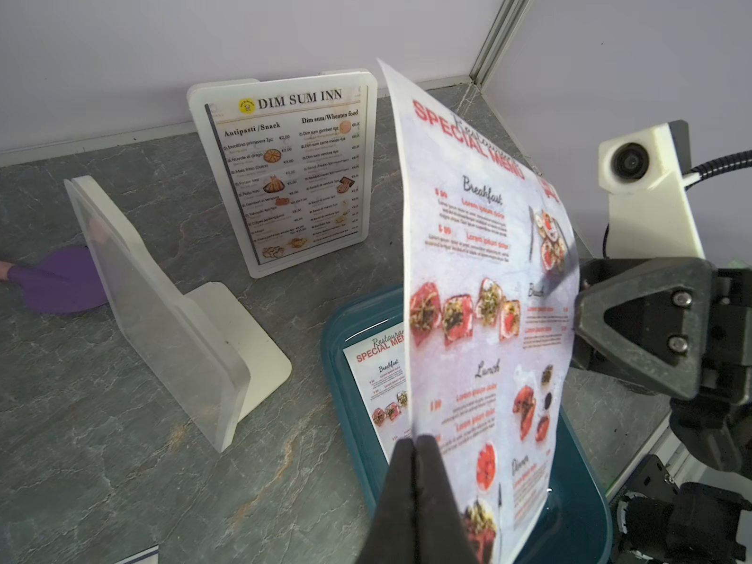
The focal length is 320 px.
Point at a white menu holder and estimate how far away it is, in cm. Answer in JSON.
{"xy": [197, 337], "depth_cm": 19.1}
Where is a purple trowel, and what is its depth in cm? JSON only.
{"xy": [61, 286], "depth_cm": 34.7}
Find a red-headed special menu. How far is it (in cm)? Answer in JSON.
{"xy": [491, 257], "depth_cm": 12.3}
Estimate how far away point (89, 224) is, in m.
0.218
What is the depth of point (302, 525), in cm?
33.8
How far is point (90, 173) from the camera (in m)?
0.407
